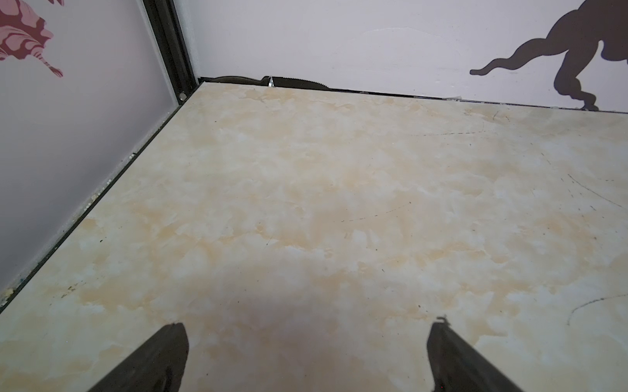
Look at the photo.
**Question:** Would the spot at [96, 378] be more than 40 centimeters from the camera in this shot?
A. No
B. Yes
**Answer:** A

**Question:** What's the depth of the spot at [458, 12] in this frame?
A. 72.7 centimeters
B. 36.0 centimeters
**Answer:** B

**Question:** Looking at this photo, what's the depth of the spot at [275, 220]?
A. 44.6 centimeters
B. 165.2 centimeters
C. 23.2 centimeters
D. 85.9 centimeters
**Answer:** C

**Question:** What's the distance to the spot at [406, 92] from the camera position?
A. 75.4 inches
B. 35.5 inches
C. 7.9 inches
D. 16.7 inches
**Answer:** D

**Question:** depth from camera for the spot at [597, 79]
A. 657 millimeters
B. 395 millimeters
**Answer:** B

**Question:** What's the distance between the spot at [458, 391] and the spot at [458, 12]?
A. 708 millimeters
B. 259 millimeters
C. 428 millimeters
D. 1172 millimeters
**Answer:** C

